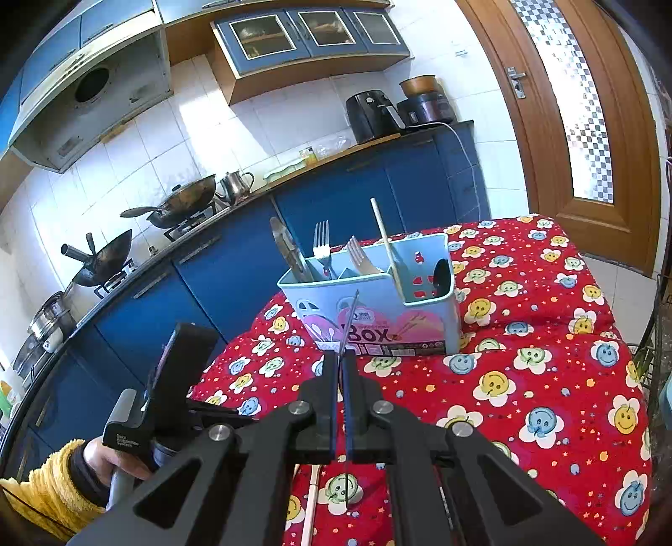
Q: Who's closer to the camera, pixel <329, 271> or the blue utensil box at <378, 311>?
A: the blue utensil box at <378, 311>
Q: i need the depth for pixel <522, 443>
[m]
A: 0.132 m
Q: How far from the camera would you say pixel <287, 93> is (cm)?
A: 109.8 cm
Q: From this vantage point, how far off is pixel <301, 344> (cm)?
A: 39.4 cm
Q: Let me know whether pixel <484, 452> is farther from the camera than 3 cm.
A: yep
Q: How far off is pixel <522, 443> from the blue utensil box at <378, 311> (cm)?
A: 18.1 cm
